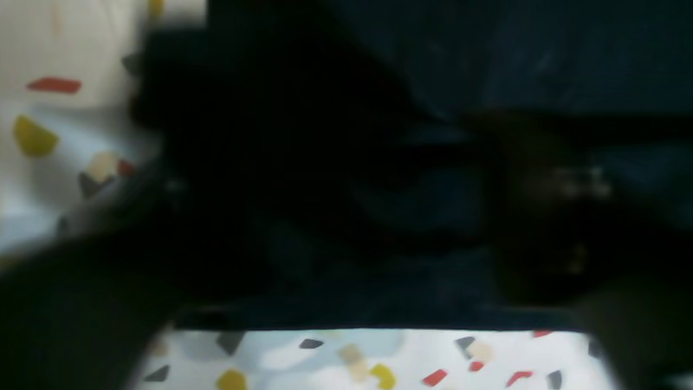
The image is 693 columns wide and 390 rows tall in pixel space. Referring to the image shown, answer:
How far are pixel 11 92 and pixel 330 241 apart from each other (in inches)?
4.13

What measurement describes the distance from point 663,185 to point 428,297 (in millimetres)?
82

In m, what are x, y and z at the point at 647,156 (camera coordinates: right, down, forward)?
(0.093, -0.012, 0.138)

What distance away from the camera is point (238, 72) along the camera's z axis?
0.121 metres

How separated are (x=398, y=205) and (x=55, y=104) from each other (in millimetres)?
108

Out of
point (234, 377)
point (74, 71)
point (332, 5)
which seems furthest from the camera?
point (234, 377)

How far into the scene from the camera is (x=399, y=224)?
5.32 inches

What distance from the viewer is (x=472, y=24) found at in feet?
0.399

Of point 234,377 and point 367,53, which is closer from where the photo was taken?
point 367,53

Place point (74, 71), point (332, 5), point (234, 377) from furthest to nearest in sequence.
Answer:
point (234, 377) > point (74, 71) > point (332, 5)

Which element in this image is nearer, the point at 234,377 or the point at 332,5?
the point at 332,5

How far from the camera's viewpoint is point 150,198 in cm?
13.7

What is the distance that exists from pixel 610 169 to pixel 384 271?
7.6 cm

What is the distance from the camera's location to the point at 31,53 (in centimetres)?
14.1

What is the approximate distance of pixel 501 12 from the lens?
12.2 centimetres

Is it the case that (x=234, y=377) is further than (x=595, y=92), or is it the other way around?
(x=234, y=377)

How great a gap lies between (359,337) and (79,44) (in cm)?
13.2

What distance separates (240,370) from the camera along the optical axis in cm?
18.0

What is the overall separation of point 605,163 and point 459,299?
0.200 feet

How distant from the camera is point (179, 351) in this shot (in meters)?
0.177

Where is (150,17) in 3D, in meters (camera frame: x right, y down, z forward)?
(-0.058, -0.053, 0.140)

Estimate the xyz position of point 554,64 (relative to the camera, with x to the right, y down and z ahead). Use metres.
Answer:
(0.059, -0.037, 0.128)

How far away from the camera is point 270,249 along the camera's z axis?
13.8cm
